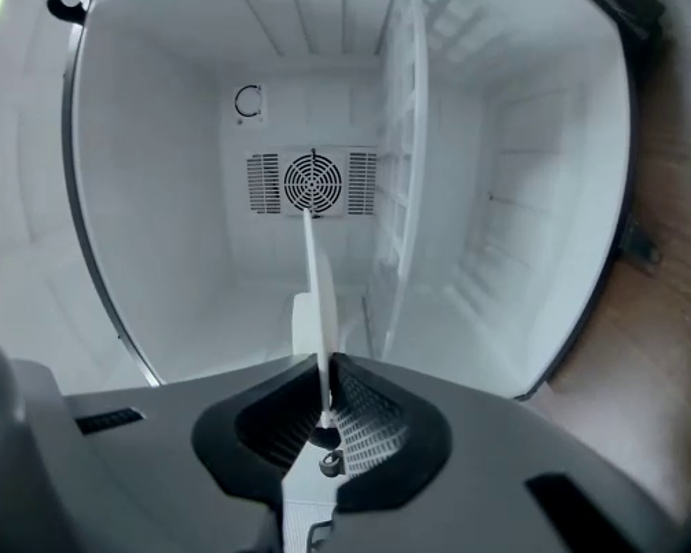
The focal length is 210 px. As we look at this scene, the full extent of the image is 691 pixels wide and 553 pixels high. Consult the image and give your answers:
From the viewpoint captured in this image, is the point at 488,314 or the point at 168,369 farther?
the point at 488,314

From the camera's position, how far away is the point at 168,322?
185mm

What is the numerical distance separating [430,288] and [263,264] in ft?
0.949

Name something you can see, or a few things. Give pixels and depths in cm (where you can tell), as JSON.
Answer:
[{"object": "wire shelf", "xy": [399, 179]}, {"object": "fan grille", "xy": [312, 182], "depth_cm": 26.3}]

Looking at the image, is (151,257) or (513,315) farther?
(513,315)

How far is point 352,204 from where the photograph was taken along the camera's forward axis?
0.931 feet

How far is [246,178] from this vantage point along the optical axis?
0.257 meters

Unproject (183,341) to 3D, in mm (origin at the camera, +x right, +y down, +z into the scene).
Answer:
(-193, 83, 206)

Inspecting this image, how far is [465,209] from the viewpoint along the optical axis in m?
0.291

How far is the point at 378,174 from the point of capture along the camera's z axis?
0.257m

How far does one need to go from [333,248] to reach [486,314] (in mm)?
250

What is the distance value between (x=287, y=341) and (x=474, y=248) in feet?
1.013

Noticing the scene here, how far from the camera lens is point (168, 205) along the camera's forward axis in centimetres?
17.1

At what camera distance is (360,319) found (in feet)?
0.957

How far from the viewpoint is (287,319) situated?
11.27 inches

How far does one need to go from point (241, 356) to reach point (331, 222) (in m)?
0.217

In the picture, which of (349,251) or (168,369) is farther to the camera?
(349,251)

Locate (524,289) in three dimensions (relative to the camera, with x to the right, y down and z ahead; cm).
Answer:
(21.3, 2.0, 20.7)
